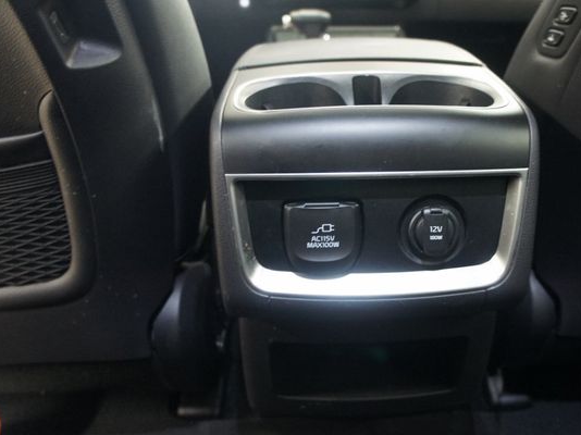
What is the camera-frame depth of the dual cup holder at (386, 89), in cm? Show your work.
Opposite edges: (235, 89), (493, 87)
Actual size across the line of sight: about 20.3 cm
Apparent size = sqrt((493 - 235)^2 + (89 - 87)^2) = 258 px
Focal length: about 520 px
Depth = focal length * actual size / apparent size = 520 * 20.3 / 258 = 40.9 cm
